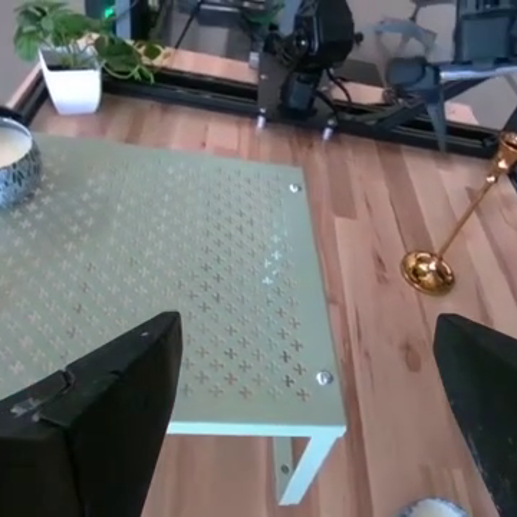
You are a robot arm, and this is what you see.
What's the left-right separation from the fingertips to the slab at (137, 244)?
About 9.9 cm to the left.
How far in front of the tool tip does the slab at (137, 244) sit along the gripper's axis, ignoring sideways offset?
Around 20.0 cm forward.
